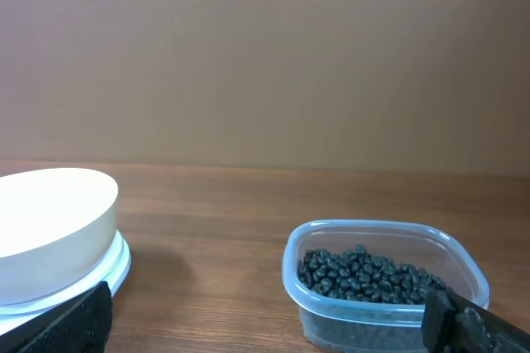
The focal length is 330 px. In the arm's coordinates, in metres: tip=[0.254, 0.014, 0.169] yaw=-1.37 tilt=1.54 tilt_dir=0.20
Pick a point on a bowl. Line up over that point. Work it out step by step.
Bowl: pixel (32, 230)
Where the gripper would land: below the picture
Error right in the picture ≈ -0.264 m
Error up in the picture ≈ 0.228 m
Picture right, in the arm's axes = (cos(yaw), sin(yaw)) = (cos(-1.37), sin(-1.37)) = (0.199, -0.980)
Picture up, in the arm's axes = (-sin(yaw), cos(yaw)) = (0.980, 0.199)
Move = error right × picture right + error up × picture up = -0.264 × (0.199, -0.980) + 0.228 × (0.980, 0.199) = (0.171, 0.304) m
New position = tip + move = (0.254, 0.014) + (0.171, 0.304) = (0.425, 0.318) m
Length of the move = √(0.171² + 0.304²) = 0.349 m
Lined up already (within 0.02 m)? 0.349 ≥ 0.02, so no
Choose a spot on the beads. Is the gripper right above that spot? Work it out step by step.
Beads: pixel (368, 276)
Where the gripper would land: below the picture
Error right in the picture ≈ 0.083 m
Error up in the picture ≈ 0.153 m
Picture right, in the arm's axes = (cos(yaw), sin(yaw)) = (cos(-1.37), sin(-1.37)) = (0.199, -0.980)
Picture up, in the arm's axes = (-sin(yaw), cos(yaw)) = (0.980, 0.199)
Move = error right × picture right + error up × picture up = 0.083 × (0.199, -0.980) + 0.153 × (0.980, 0.199) = (0.166, -0.051) m
New position = tip + move = (0.254, 0.014) + (0.166, -0.051) = (0.420, -0.037) m
Length of the move = √(0.166² + (-0.051)²) = 0.174 m
Lined up (within 0.02 m)? 0.174 ≥ 0.02, so no
